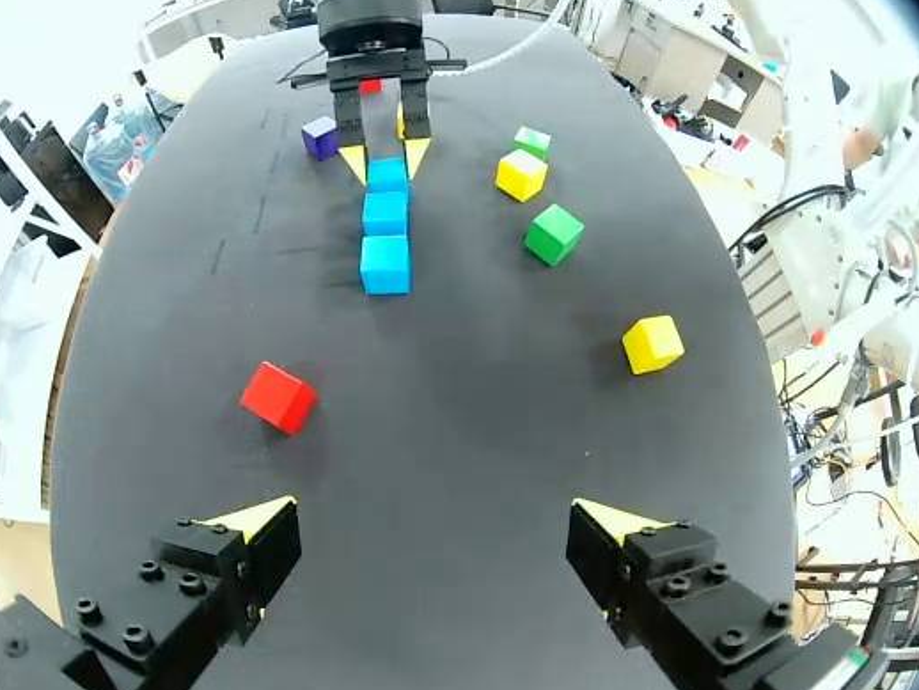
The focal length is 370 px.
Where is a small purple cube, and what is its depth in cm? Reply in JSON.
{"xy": [318, 133], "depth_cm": 28.4}
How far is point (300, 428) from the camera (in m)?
0.225
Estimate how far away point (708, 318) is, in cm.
25.9
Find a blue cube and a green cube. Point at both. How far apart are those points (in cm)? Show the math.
Blue cube: at (385, 261), depth ≈ 23.3 cm
Green cube: at (554, 231), depth ≈ 24.6 cm
Difference in the image plane ≈ 12.1 cm
Depth difference = 24.6 − 23.3 = 1.3 cm
Straight-line distance = √(difference in the image plane² + depth difference²) = √(12.1² + 1.3²) = 12.2 cm
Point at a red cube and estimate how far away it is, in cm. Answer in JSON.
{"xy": [279, 396], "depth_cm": 20.2}
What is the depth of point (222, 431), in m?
0.222
